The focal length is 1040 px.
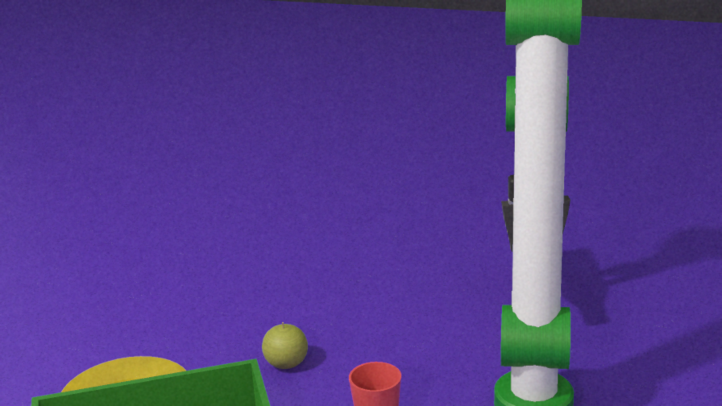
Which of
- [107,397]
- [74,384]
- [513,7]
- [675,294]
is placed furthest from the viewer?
[675,294]

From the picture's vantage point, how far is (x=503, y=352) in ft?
4.646

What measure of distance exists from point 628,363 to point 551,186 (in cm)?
38.7

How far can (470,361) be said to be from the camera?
5.302 feet

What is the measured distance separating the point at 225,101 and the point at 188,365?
1.309 meters

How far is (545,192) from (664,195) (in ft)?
2.867

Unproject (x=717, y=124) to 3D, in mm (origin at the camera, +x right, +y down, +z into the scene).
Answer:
(860, -189, 2503)

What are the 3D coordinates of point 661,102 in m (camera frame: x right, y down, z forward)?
(0.772, -0.257, 2.663)

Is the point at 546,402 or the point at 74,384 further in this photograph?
the point at 74,384

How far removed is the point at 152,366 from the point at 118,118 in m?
1.263

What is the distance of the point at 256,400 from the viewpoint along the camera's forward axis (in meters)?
1.420

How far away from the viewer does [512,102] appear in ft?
5.134

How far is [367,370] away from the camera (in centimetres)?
143.9

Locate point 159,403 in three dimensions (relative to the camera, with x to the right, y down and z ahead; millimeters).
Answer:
(-273, 273, 1411)

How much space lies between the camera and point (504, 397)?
1465 millimetres

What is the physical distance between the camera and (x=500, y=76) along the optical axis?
2.929m

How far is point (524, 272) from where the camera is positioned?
55.00 inches

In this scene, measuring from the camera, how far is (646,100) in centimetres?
268.5

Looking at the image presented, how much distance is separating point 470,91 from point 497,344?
1278mm

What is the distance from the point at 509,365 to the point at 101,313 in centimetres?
75.3

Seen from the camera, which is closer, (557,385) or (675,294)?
(557,385)

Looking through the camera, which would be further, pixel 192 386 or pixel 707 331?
pixel 707 331

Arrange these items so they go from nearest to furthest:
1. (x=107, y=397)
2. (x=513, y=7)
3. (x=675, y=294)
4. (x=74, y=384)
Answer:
(x=513, y=7)
(x=107, y=397)
(x=74, y=384)
(x=675, y=294)
